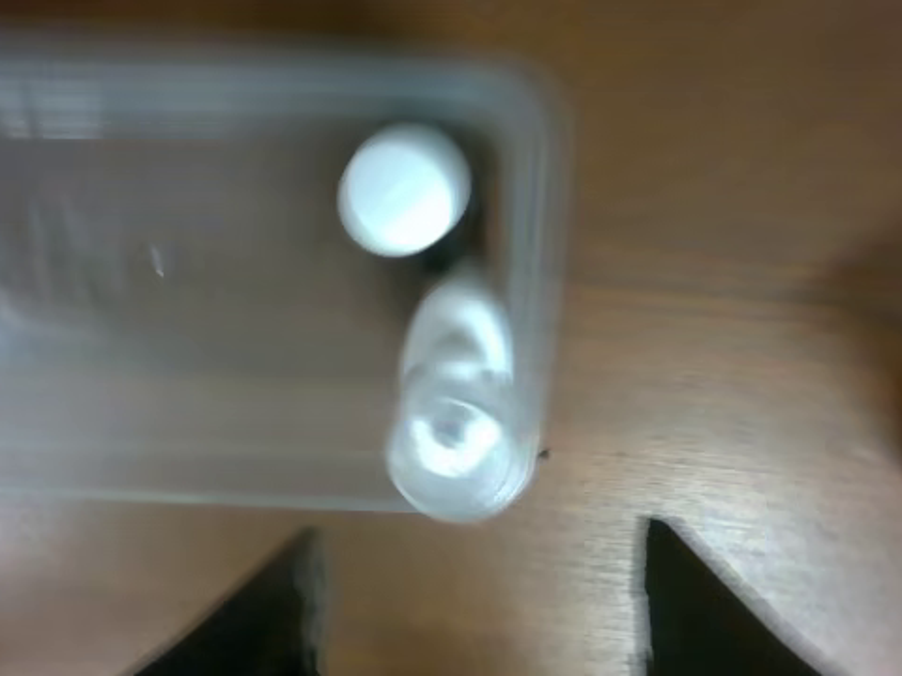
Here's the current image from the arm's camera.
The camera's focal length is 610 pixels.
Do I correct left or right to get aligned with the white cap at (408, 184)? left
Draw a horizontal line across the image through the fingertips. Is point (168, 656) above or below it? below
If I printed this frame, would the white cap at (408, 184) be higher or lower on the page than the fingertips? higher
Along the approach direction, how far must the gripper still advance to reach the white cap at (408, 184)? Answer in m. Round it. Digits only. 0.09
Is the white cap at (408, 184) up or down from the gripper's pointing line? up
